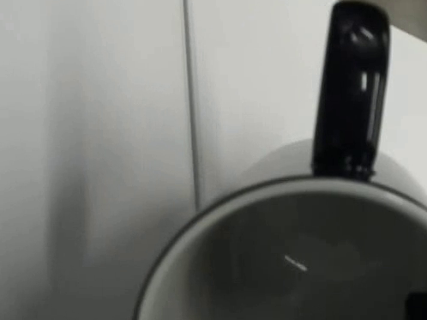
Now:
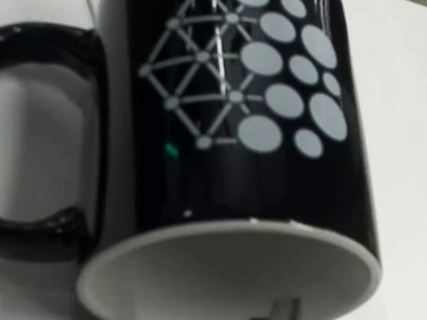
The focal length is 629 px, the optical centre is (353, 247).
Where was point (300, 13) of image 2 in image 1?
moved
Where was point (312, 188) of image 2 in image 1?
moved
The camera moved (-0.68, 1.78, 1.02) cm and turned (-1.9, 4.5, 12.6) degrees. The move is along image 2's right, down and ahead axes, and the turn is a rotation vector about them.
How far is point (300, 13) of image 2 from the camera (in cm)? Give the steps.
Match in image 1: it moved, so can't triangulate
Depth by eye ≈ 17.2 cm
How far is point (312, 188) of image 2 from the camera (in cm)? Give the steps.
Match in image 1: it moved, so can't triangulate
Depth by eye ≈ 15.1 cm
